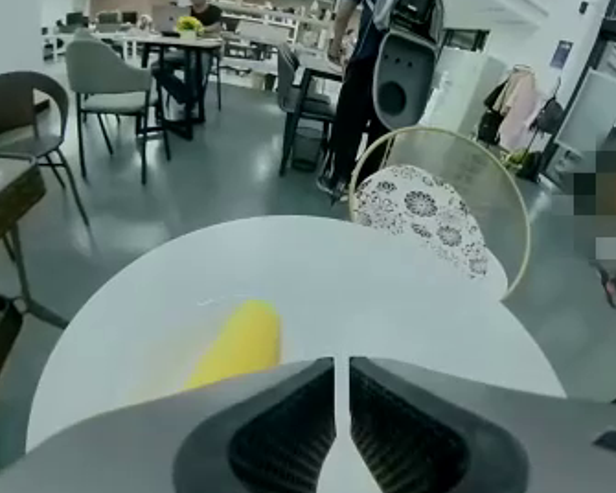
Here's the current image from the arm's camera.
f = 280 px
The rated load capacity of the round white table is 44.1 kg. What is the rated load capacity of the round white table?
The rated load capacity of the round white table is 44.1 kg.

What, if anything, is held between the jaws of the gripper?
Nothing is visible between the jaws.

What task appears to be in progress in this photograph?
Apparently reaching for a yellow object.

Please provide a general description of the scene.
A dark gripper extends over a round white table on which a yellow, elongated object lies. Beyond the table is a chair with a rounded frame and a white, floral-patterned cushion or cover, with a person standing nearby. The background shows an office-like room with a grey-green floor, further tables and chairs, a seated person, and garments hanging on the right.

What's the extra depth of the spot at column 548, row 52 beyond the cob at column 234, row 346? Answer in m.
2.59 meters

